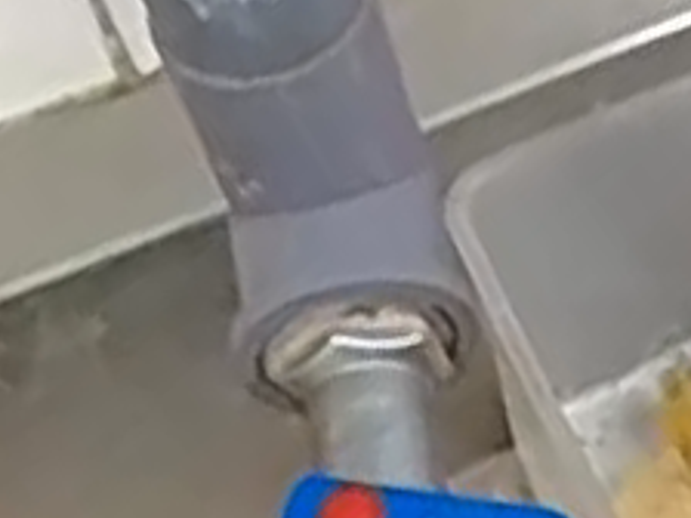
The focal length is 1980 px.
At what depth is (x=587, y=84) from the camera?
18.33 inches

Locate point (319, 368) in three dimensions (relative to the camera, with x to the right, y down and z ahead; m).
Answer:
(-0.003, 0.014, 0.260)

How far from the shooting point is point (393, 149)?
0.901 feet

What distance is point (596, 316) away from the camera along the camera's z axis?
531 millimetres

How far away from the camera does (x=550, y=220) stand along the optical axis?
496mm

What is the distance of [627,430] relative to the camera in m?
0.540

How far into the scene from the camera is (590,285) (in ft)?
1.707

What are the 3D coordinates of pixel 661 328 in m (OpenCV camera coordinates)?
(0.087, 0.019, 0.545)

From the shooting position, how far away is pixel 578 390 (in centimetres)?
55.2

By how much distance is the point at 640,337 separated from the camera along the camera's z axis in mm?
546

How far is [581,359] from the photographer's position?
0.542m
